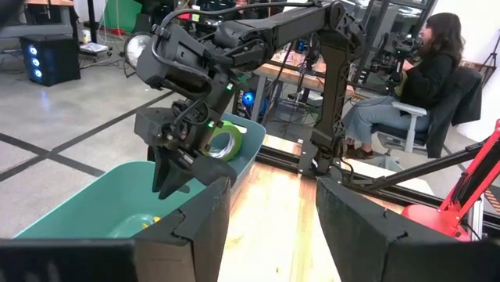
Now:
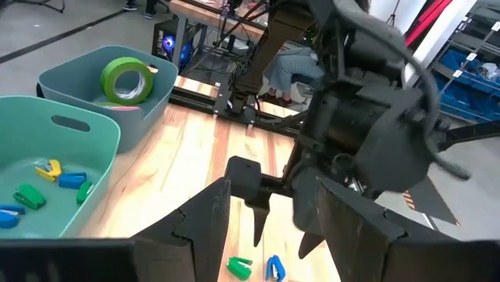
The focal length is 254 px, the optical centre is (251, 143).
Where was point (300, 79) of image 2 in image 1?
[381, 129]
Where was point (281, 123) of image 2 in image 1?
[373, 184]
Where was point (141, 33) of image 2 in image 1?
hidden
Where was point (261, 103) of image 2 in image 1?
[347, 161]
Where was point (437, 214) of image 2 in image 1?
out of view
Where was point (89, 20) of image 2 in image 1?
hidden
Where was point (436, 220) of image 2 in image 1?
out of view
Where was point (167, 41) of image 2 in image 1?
[247, 96]
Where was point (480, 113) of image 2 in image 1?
out of view
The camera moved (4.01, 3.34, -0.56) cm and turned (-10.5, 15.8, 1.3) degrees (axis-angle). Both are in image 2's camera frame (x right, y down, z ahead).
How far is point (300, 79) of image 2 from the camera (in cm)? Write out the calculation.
Match in image 1: (381, 129)
Lens distortion: small
With the camera's turn undone = (381, 129) rotated by (10.5, -15.8, -1.3) degrees = (303, 83)
Shift in y = 83 - 79 = 4 px, too small to triangulate
Depth ~ 229.0 cm
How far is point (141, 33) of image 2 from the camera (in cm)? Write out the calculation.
Match in image 1: hidden, so can't triangulate
Depth ~ 320.0 cm
